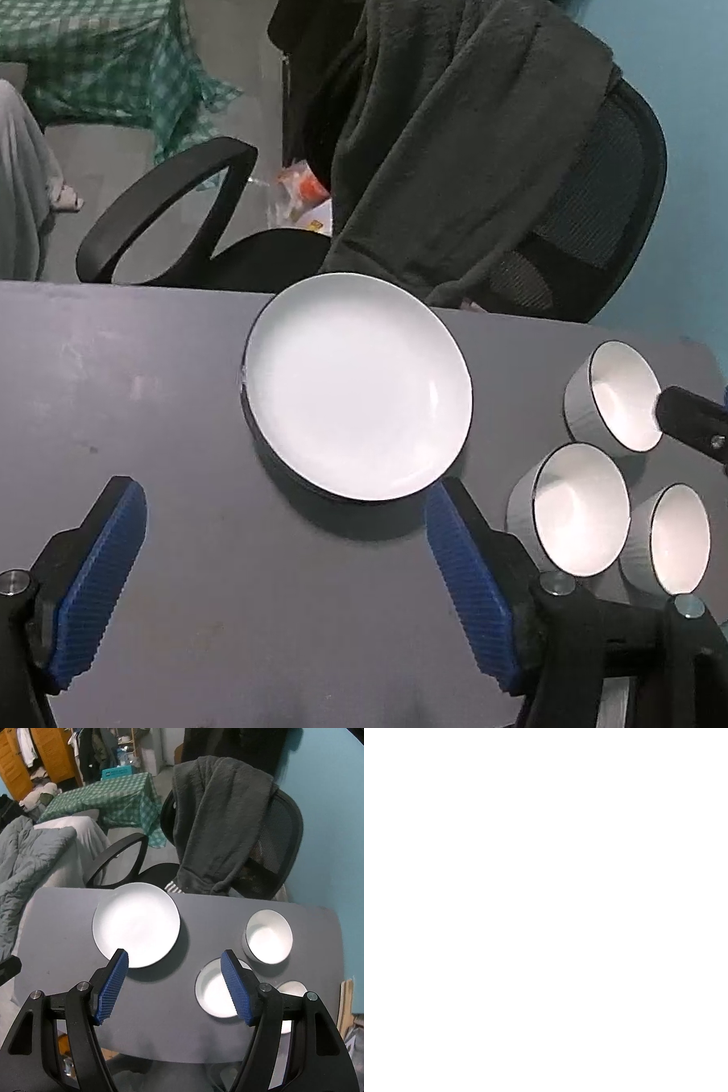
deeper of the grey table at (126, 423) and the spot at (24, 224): The spot at (24, 224).
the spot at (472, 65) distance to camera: 17.7 inches.
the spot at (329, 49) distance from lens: 37.4 inches.
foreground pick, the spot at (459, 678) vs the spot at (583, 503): The spot at (459, 678).
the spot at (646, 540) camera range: 14.2 inches.
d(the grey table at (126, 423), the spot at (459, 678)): 12.3 inches.
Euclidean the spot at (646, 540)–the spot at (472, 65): 19.2 inches.
